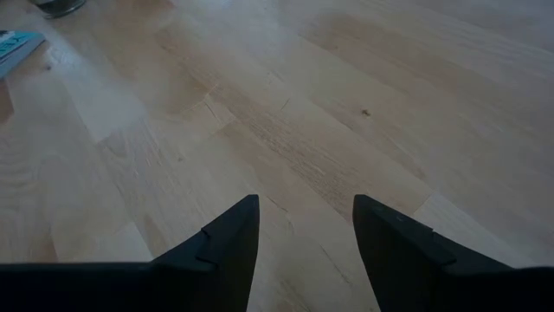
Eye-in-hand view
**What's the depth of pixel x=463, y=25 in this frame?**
About 205mm

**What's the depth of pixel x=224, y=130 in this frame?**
About 186mm

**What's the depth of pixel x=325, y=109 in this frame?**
About 182mm

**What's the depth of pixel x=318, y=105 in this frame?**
About 185mm

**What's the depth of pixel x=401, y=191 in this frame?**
About 144mm

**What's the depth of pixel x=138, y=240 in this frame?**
About 153mm

